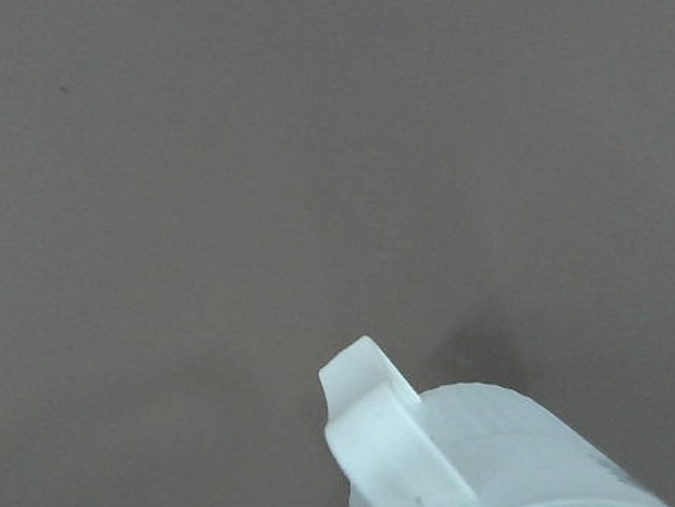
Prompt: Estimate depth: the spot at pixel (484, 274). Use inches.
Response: 10.1 inches

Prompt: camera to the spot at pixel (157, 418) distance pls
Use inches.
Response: 9.9 inches

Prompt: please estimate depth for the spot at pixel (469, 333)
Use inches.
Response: 10.1 inches

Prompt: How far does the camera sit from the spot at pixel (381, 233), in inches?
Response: 10.0 inches

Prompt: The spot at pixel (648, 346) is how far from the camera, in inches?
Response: 10.4 inches

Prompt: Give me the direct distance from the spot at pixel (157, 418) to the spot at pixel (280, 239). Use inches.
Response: 3.1 inches

